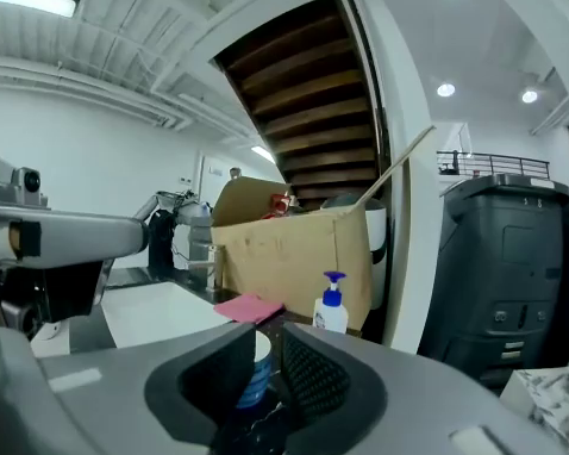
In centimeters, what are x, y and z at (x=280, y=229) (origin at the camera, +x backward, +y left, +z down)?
(-46.7, 1.1, 0.4)

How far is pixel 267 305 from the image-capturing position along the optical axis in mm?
488

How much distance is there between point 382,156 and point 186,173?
2.72 m

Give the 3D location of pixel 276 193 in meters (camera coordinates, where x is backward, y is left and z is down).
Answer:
(-0.956, 0.040, -0.182)

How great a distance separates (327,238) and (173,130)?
294.8 centimetres

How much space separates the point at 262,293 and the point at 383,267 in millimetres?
1049

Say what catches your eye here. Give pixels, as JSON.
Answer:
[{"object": "cup", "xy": [256, 373]}]

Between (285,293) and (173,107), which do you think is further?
(173,107)

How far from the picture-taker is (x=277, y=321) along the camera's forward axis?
0.43m

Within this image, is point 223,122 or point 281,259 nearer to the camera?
point 281,259

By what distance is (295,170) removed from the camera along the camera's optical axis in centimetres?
234.2

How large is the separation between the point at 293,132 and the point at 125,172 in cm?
214.4

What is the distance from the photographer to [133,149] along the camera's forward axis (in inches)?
71.99

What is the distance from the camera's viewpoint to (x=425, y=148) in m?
0.49

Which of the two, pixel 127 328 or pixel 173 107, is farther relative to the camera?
pixel 173 107

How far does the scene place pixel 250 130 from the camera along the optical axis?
258.1cm

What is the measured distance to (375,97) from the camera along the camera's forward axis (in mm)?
1551

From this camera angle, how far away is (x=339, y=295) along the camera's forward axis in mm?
270
